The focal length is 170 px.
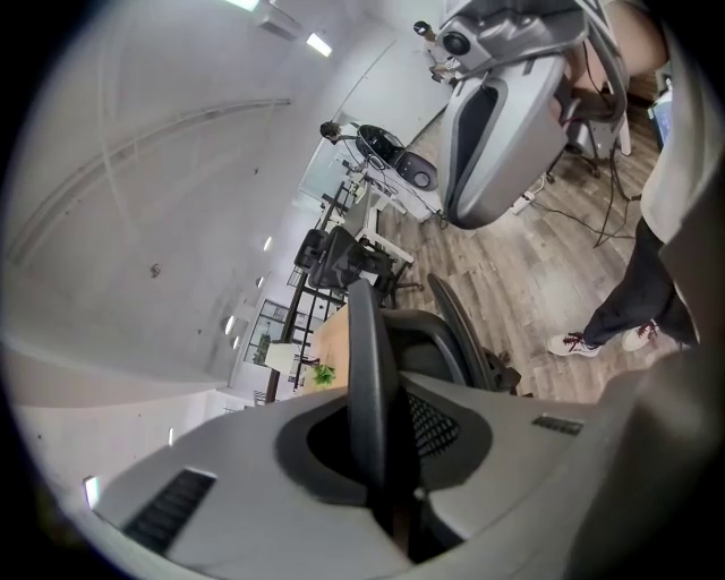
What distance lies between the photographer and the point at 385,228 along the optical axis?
2.841m

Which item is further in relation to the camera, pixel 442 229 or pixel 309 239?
pixel 442 229

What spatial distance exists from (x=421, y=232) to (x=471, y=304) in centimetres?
112.7

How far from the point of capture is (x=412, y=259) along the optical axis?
1.870m

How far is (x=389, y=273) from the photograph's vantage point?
1452 millimetres

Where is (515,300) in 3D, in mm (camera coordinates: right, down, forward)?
(884, 87, 864)

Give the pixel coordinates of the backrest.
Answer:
(458,327)

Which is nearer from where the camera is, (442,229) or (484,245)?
(484,245)

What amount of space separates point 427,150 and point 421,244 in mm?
2306

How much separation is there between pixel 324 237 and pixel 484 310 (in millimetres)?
1222

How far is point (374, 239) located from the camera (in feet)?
5.443

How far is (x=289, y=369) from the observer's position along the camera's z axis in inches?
38.10

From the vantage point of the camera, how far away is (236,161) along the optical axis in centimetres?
249.6

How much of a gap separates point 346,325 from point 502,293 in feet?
3.317

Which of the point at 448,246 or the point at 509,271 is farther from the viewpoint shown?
the point at 448,246

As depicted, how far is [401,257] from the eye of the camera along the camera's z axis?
6.094 ft

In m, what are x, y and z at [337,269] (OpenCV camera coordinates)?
(-0.265, -0.136, 1.296)

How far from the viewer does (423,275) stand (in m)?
1.661
